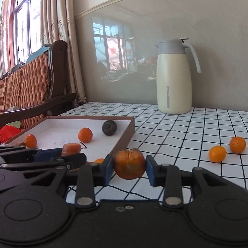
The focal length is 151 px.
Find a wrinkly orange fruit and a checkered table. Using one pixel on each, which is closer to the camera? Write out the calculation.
Wrinkly orange fruit: pixel (129, 164), depth ≈ 12.6 cm
Checkered table: pixel (204, 127), depth ≈ 40.6 cm
Depths: 12.6 < 40.6
Closer to the camera: wrinkly orange fruit
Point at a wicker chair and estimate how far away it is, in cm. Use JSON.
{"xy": [24, 91], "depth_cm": 89.1}
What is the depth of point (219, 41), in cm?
45.4
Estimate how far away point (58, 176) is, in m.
0.076
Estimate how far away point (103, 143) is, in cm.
38.3
